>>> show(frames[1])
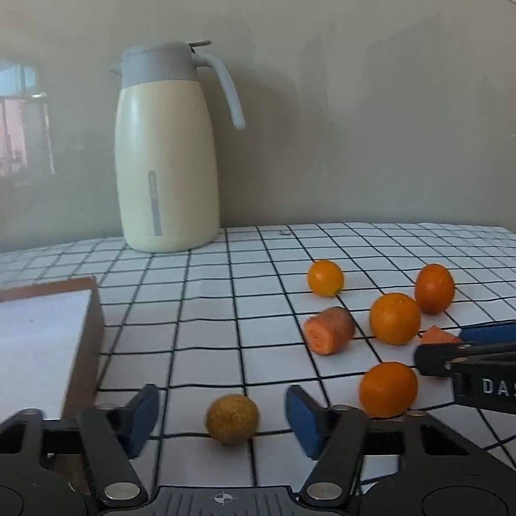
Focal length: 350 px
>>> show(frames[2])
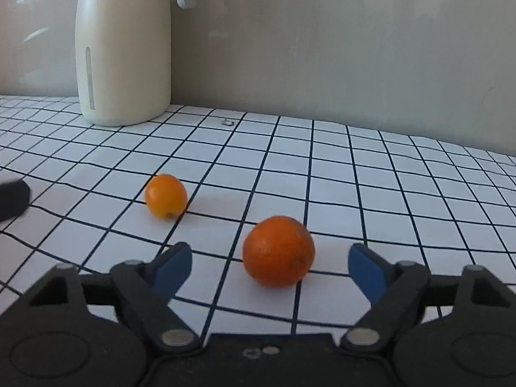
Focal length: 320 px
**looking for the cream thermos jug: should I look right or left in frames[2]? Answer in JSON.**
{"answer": "left"}

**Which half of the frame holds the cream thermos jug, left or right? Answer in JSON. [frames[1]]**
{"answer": "left"}

